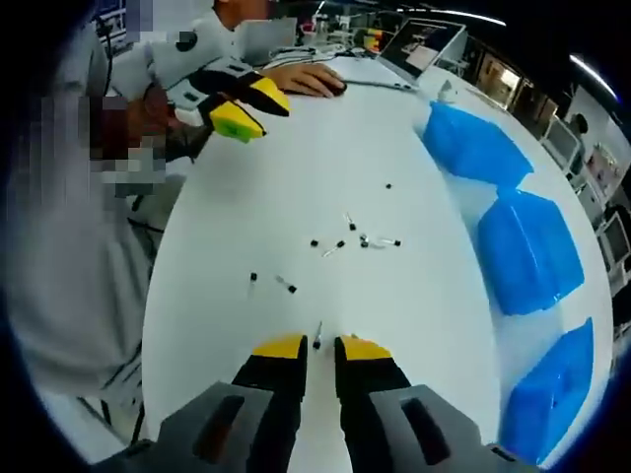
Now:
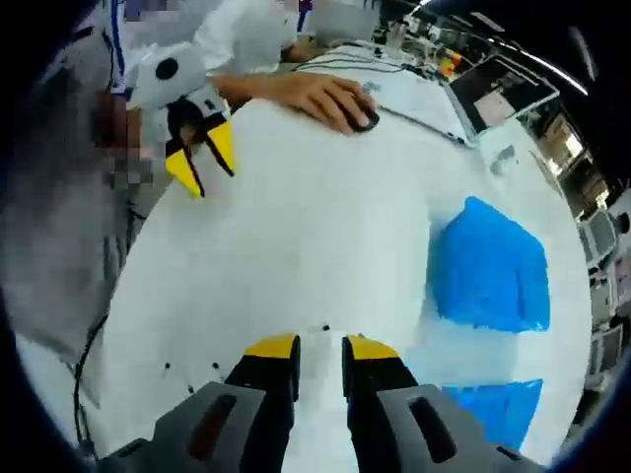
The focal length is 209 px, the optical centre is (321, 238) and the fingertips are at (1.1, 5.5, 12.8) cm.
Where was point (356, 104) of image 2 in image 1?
[329, 74]
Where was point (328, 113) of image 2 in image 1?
[311, 86]
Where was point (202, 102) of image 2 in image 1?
[226, 68]
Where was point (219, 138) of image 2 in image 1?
[265, 87]
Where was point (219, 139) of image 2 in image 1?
[265, 87]
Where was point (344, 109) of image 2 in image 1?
[322, 80]
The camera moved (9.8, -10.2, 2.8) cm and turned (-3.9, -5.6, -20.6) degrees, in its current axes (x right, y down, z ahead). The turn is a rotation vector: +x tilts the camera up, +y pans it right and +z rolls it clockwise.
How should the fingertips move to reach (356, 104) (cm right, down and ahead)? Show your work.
Match in image 1: (329, 74)
Lens distortion: too large to triangulate
Depth by eye ~ 23.5 cm
Right of the camera ~ 4.7 cm
Down from the camera ~ -18.0 cm
Offset = (right, down, depth) - fingertips = (4.7, -18.0, 23.5) - (1.1, 5.5, 12.8) = (3.6, -23.5, 10.7) cm
Is that point where the fingertips would close? no
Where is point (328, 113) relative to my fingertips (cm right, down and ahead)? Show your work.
Match in image 1: (311, 86)
Lens distortion: too large to triangulate
Depth by eye ~ 24.6 cm
Right of the camera ~ 1.1 cm
Down from the camera ~ -16.9 cm
Offset = (right, down, depth) - fingertips = (1.1, -16.9, 24.6) - (1.1, 5.5, 12.8) = (0.0, -22.4, 11.8) cm
Is that point where the fingertips would close? no
